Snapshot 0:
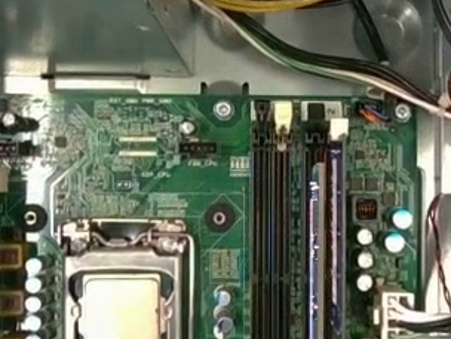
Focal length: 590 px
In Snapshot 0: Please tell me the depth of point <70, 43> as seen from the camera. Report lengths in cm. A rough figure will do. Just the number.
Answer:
20
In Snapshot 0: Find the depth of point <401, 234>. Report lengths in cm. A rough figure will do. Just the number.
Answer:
23
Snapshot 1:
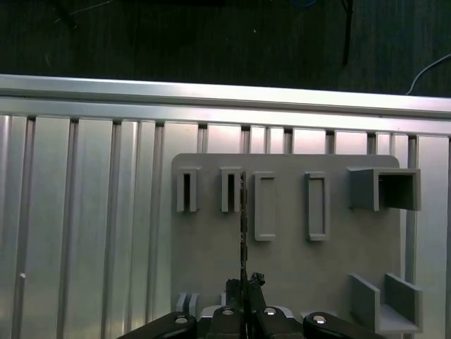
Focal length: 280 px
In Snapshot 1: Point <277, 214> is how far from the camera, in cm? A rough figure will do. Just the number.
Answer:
25
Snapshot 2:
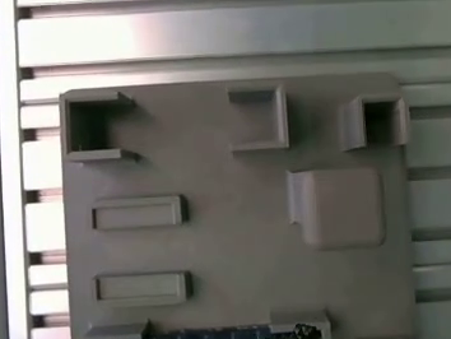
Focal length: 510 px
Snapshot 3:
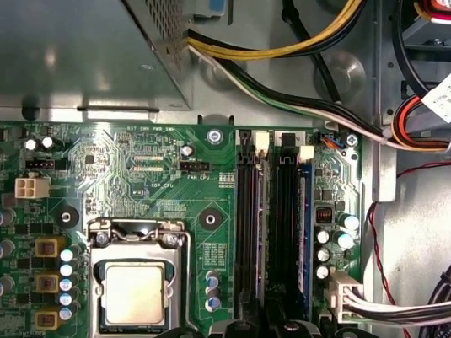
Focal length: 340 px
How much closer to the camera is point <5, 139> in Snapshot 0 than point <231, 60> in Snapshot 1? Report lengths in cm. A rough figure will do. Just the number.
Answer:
84
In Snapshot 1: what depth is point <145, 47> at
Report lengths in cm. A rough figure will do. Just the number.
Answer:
107
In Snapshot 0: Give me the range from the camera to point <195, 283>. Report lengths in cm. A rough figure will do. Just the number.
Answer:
24
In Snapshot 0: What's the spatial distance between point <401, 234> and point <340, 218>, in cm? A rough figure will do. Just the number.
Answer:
3
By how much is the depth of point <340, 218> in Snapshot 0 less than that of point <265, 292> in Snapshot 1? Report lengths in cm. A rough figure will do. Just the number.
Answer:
3
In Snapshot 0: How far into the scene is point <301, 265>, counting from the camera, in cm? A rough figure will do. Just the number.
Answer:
23
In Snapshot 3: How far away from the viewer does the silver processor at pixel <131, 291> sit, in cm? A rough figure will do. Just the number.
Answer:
17
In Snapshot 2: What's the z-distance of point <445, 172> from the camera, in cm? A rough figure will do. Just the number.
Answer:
32
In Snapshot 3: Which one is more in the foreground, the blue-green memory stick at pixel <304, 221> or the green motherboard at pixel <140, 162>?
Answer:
blue-green memory stick
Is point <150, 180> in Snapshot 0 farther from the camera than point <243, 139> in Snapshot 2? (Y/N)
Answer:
N
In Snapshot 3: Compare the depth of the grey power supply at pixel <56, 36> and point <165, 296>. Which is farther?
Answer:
point <165, 296>
